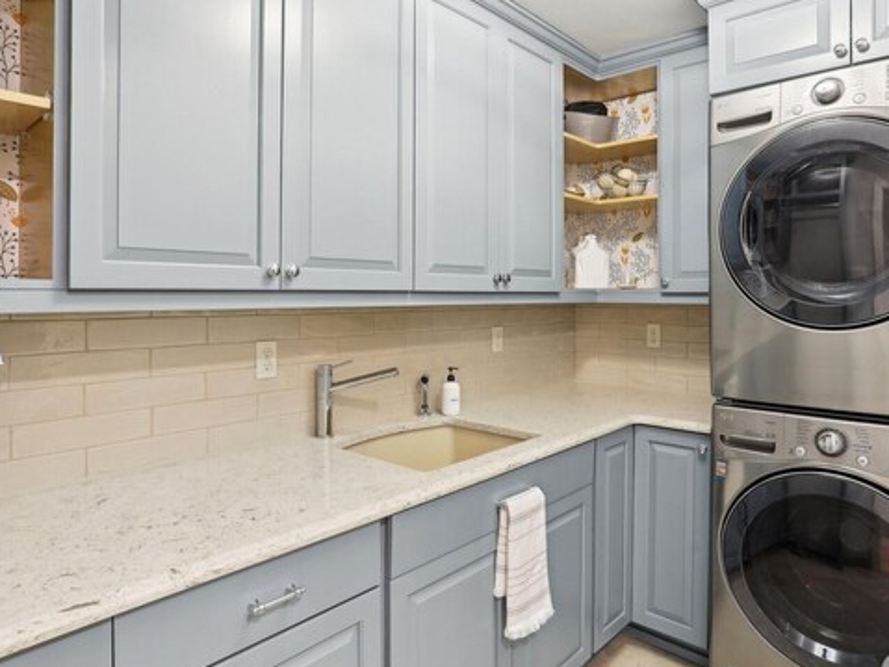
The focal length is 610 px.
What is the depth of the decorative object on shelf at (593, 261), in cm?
281.1
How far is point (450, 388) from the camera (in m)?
2.334
